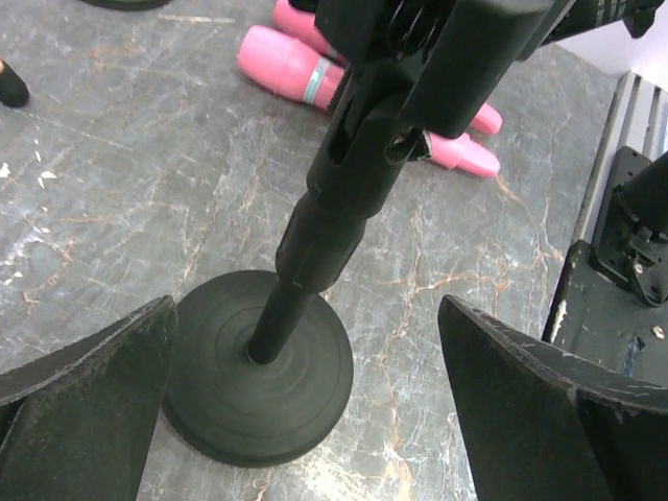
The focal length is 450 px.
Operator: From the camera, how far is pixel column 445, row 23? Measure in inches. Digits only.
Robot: 3.0
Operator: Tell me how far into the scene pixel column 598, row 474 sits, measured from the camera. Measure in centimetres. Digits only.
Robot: 6.9
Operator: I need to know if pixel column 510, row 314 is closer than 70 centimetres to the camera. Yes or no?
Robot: yes
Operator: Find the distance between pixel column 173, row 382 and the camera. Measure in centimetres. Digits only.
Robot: 22.3
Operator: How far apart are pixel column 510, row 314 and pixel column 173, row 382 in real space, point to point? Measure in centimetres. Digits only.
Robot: 23.6
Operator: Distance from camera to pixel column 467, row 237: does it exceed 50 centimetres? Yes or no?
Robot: no
